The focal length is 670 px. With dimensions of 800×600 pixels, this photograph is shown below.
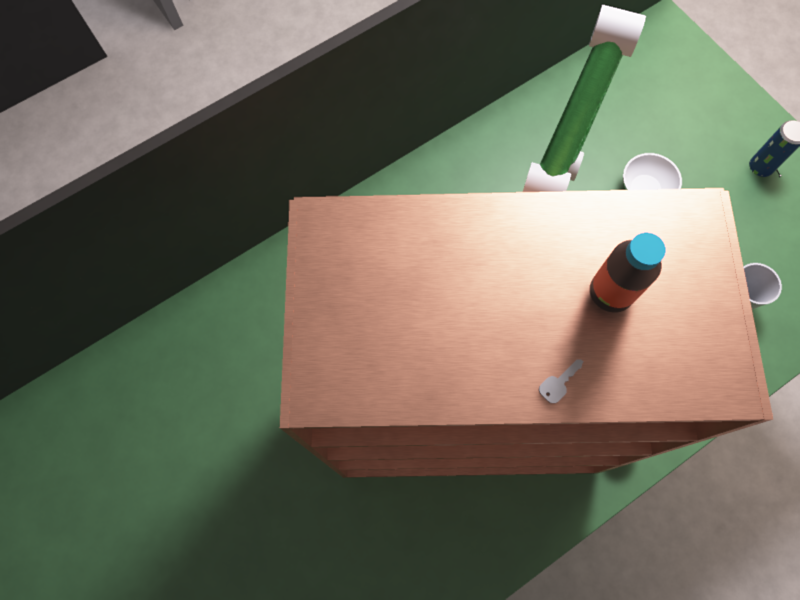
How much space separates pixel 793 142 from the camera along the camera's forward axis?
1276 mm

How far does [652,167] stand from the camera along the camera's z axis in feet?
4.566

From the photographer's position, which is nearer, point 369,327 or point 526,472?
point 369,327

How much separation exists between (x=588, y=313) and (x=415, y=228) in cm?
19.5

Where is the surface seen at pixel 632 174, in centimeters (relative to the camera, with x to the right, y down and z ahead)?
(48.7, -26.3, 139.3)

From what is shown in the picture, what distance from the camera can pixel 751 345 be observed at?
2.116 ft

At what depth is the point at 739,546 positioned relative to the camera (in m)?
2.044

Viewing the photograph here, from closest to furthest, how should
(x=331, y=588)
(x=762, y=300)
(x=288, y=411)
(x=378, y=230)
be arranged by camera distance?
(x=288, y=411), (x=378, y=230), (x=331, y=588), (x=762, y=300)

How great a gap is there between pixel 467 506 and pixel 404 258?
26.27 inches

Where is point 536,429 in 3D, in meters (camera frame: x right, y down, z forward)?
(0.159, 0.151, 0.773)

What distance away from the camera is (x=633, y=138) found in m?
1.435

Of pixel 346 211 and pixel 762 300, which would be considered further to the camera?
pixel 762 300

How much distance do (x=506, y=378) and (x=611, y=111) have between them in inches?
40.17

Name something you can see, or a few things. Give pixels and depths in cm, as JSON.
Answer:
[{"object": "can", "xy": [776, 149], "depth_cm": 131.1}, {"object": "bottle", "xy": [628, 272], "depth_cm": 58.2}]

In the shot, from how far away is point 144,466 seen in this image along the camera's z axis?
4.018 ft

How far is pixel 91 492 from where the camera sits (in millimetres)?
1211

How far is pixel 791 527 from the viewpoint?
6.757ft

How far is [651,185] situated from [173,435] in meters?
1.080
